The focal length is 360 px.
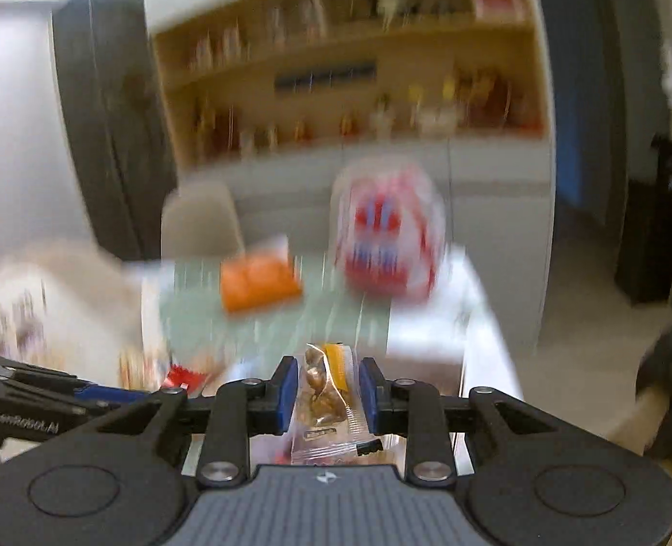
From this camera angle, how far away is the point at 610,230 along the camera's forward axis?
8.042ft

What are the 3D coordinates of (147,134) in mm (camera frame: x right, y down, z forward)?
(-981, -733, 1596)

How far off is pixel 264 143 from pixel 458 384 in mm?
1571

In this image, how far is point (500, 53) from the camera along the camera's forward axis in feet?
4.147

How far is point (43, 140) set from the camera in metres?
1.500

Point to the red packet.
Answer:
[184, 376]

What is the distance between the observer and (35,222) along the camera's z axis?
153.4 centimetres

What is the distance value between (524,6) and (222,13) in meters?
1.358

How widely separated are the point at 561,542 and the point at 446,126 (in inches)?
62.01

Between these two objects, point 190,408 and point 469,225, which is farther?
point 469,225

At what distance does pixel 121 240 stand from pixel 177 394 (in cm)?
222.7

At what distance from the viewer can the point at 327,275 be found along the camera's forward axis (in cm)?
76.7

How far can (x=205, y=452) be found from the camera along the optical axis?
0.060 meters

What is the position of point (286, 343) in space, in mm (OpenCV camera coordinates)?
(-79, 114, 569)

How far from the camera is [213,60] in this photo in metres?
1.537

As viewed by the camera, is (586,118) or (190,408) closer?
(190,408)

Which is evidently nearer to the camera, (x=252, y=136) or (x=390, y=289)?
(x=390, y=289)

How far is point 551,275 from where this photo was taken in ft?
6.920
